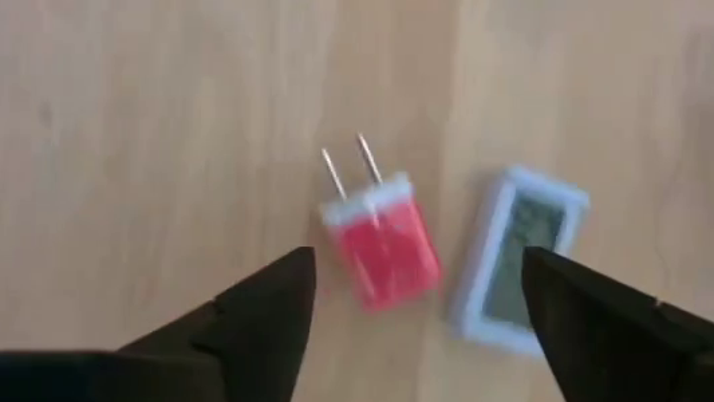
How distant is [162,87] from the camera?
14.3 centimetres

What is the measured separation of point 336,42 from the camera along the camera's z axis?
0.154m

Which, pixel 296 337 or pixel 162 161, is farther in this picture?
pixel 162 161

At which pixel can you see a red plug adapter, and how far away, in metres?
(385, 244), 0.127 metres

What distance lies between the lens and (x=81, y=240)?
0.138m

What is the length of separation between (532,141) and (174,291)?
0.142m

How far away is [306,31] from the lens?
15.2 centimetres

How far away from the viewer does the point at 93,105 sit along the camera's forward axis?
0.456 ft

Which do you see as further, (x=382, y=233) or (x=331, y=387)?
(x=331, y=387)

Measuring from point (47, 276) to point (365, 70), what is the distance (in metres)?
0.122

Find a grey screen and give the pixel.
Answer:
(519, 261)

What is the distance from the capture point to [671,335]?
0.061 m

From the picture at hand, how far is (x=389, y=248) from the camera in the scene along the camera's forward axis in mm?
128

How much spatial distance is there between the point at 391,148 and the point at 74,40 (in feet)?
0.355

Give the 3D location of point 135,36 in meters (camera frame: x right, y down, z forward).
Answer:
(-0.071, -0.053, 0.141)

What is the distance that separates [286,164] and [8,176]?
8.3 cm

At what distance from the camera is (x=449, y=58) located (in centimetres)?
16.3

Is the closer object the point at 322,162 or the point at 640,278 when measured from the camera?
the point at 322,162

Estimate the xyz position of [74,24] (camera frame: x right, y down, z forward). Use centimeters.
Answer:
(-8.9, -5.6, 13.8)
